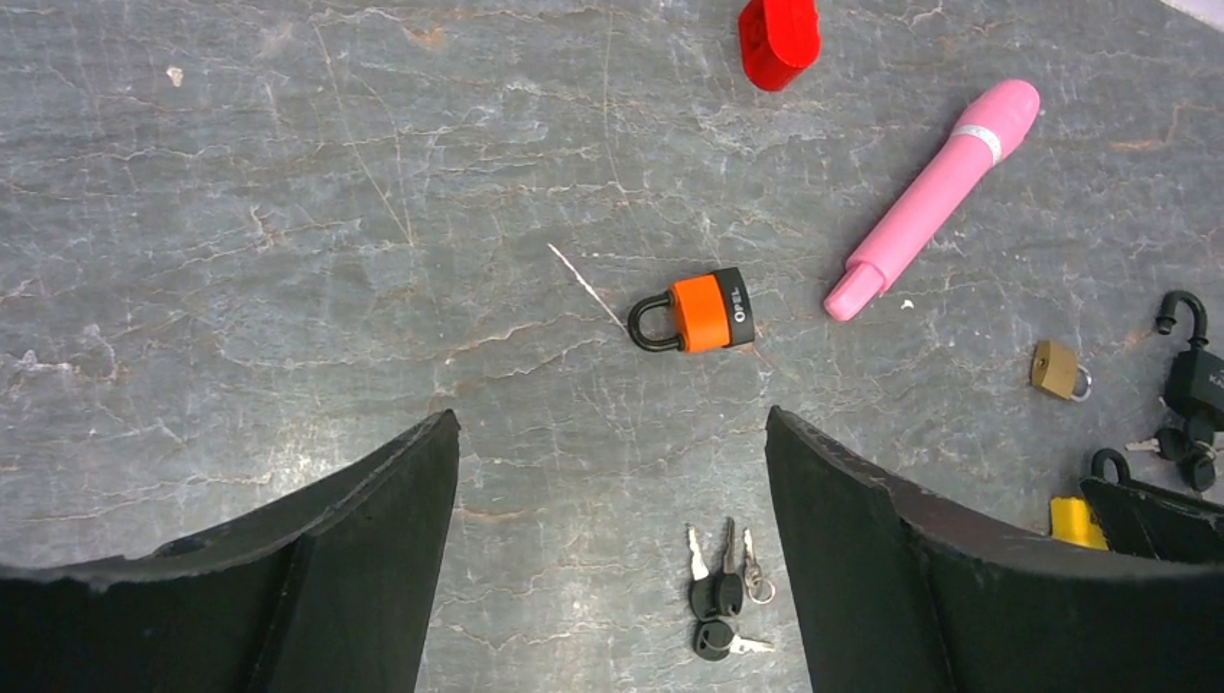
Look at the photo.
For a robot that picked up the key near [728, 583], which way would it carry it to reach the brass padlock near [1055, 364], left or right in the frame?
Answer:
right
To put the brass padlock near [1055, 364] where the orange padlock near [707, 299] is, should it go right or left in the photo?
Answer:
left
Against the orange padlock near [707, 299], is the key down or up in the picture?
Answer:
down
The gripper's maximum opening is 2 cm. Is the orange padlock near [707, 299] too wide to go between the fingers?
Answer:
yes
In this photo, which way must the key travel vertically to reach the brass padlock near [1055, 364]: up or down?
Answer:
up
